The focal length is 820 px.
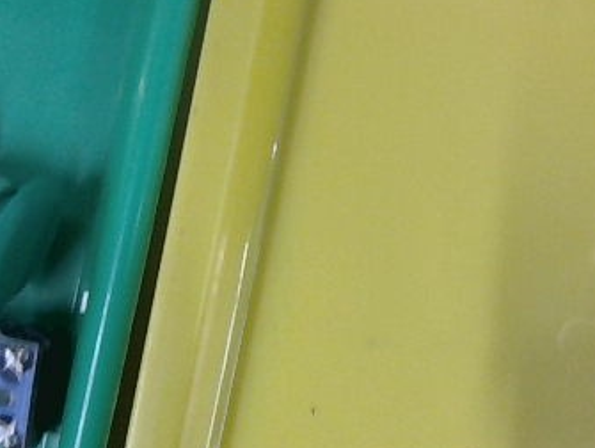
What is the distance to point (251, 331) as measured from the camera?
0.26 meters

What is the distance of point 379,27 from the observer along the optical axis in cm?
25.9

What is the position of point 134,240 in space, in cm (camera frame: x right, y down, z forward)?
(-4.6, 0.5, 23.7)

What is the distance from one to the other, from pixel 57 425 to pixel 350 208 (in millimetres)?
111

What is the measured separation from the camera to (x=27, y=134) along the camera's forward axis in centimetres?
25.9

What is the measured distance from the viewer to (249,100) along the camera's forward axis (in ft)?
0.77

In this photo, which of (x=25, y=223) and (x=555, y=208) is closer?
(x=25, y=223)

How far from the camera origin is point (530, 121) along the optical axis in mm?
260

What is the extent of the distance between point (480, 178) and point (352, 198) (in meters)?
0.04

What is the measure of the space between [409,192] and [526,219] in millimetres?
39

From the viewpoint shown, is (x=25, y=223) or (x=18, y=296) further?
(x=18, y=296)

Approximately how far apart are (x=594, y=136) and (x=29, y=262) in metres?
0.18

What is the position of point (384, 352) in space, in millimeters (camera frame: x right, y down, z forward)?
(28, 41, 259)

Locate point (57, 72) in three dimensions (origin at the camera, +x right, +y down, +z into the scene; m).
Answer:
(-0.073, -0.046, 0.259)

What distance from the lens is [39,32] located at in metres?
0.26

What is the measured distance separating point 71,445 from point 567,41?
0.20m

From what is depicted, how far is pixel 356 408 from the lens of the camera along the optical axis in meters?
0.26

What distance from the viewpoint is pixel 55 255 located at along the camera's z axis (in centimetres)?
25.9

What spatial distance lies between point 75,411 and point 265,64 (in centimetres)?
11.3

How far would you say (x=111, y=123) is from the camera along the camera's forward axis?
259mm
